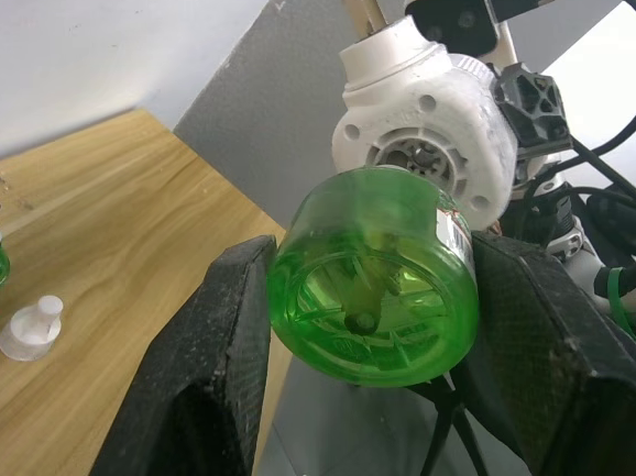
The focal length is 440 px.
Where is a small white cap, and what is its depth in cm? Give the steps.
Location: (30, 328)
Edge pixels: (14, 313), (53, 342)
Size in pixels = sqrt((53 - 14)**2 + (342 - 313)**2) = 49 px
Actual size ~ 2.7 cm
Depth = focal length * actual size / size in pixels = 440 * 2.7 / 49 = 24.2 cm
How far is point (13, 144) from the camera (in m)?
0.329
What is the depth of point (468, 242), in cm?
9.4
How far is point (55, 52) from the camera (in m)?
0.291
